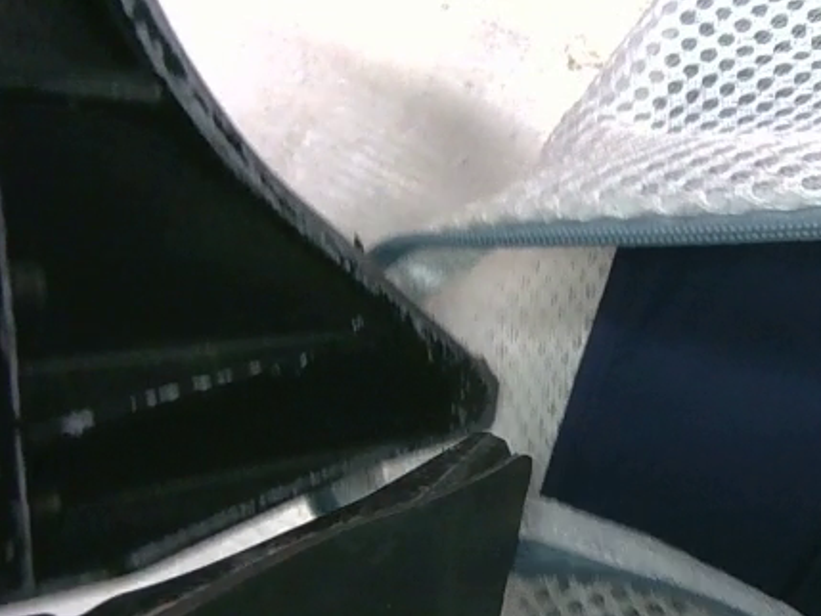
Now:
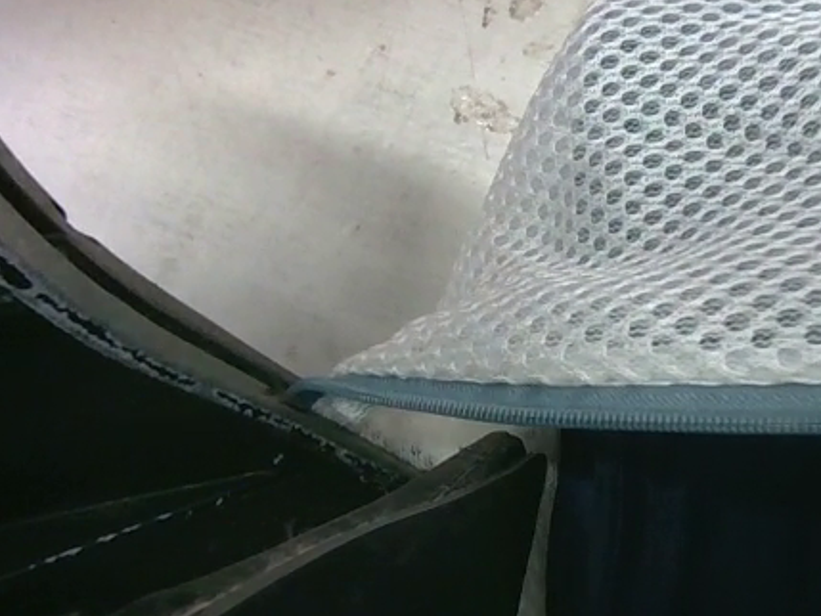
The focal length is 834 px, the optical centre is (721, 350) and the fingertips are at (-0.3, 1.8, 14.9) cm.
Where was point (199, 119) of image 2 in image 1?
[307, 37]
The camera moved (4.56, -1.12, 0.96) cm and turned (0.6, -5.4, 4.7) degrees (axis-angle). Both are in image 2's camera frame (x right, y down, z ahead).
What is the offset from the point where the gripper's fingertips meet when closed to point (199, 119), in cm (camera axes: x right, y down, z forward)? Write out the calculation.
Same point in image 1: (307, 37)
Lens distortion: small
Corrected for the turn = (307, 37) rotated by (-0.6, 5.4, -4.7) degrees = (380, 90)
Shift in x = 380 - 199 = 181 px
Pixels from centre = 380 - 721 = -341 px
Depth = (focal length · move right - pixels from centre · move ahead) / shift = (834 · 4.56 - (-341) · 0.96) / 181 = (3803.04 - (-327.36)) / 181 = 4130.4 / 181 = 22.8 cm
Right of the camera ≈ -14.5 cm
Down from the camera ≈ -6.4 cm
From the fingertips = (right, down, depth) - fingertips = (-14.5, -6.4, 22.8) - (-0.3, 1.8, 14.9) = (-14.2, -8.2, 7.9) cm
Between the fingers? no
